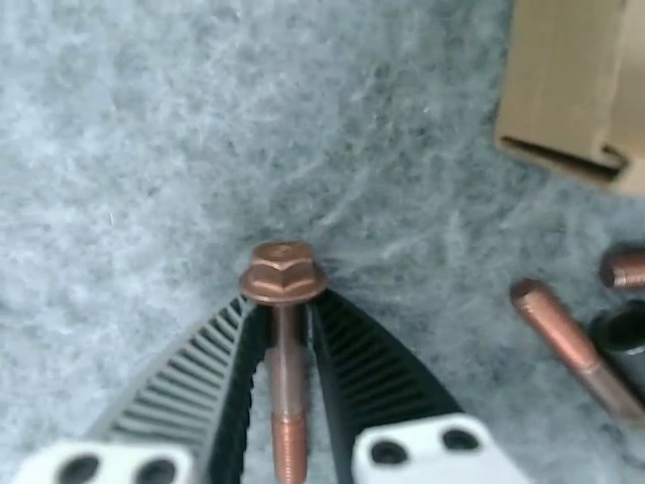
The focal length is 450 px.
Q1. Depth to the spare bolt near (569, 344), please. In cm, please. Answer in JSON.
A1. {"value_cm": 11.9}

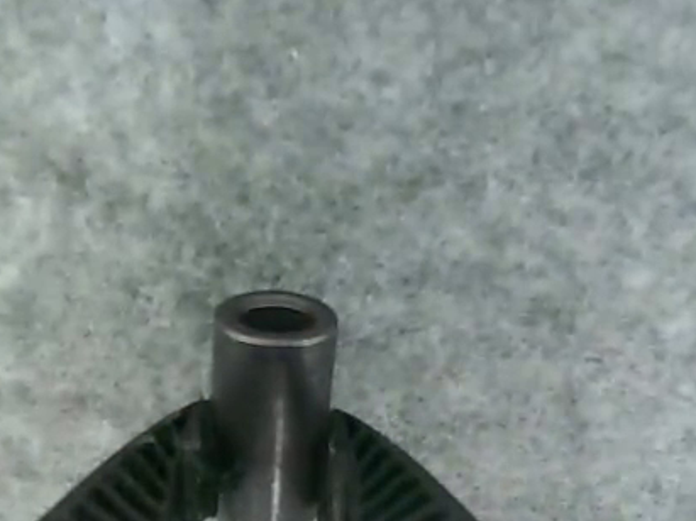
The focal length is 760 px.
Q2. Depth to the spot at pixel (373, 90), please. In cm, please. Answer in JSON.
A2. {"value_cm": 12.9}

